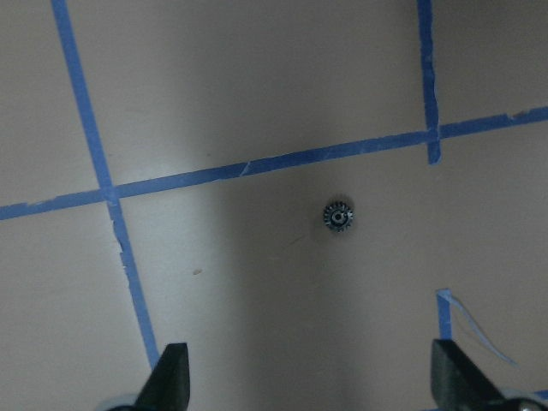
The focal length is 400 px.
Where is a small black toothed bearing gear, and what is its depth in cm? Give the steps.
Location: (337, 213)
Opposite edges: (338, 201), (338, 231)
Apparent size = 231 − 201 = 30 px
True size ≈ 2.2 cm
Distance from the camera = focal length × true size / apparent size = 400 × 2.2 / 30 = 29.3 cm
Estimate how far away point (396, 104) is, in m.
0.271
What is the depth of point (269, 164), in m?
0.279
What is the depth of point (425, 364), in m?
0.318
